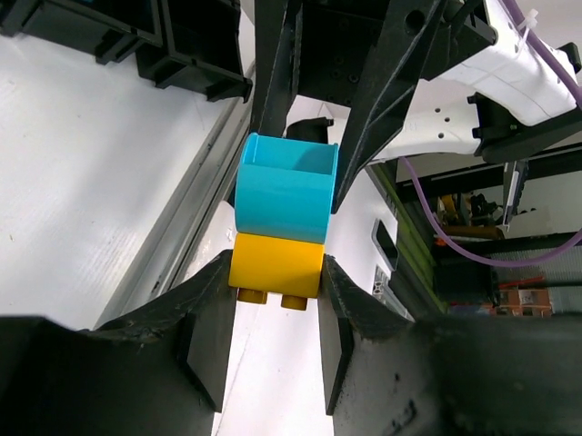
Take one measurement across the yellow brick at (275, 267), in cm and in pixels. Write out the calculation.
Physical span: about 2.0 cm
Edge pixels: (272, 292), (280, 238)
Span in pixels = sqrt((280 - 272)^2 + (292 - 238)^2) = 55 px
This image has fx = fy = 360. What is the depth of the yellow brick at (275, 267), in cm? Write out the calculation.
Depth = focal length * physical span / span in pixels = 360 * 2.0 / 55 = 13.1 cm
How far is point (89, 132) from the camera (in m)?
0.391
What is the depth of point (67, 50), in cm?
38.4
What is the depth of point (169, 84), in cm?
46.5
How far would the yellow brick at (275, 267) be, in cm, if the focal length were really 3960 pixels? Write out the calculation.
Depth = focal length * physical span / span in pixels = 3960 * 2.0 / 55 = 144.0 cm
